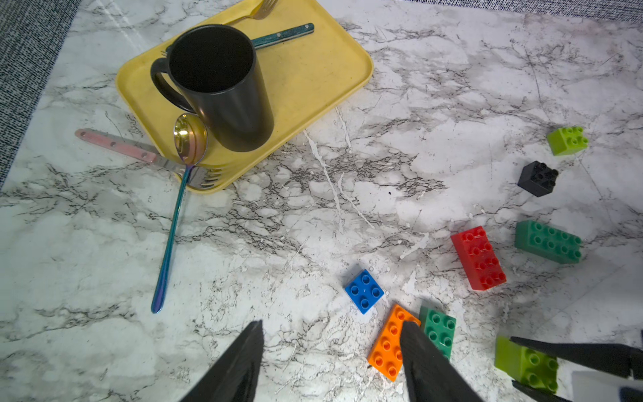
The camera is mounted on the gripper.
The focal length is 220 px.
> Would sliding the lime brick near (x=530, y=366) a little leftward in the image bring it nearer to the orange brick near (x=385, y=357)?
Yes
> Does the lime brick near (x=530, y=366) appear somewhere other than right of the photo's centre?
No
> If this photo were flipped upside down, would the orange brick near (x=385, y=357) appear above the blue brick near (x=365, y=292)?
Yes
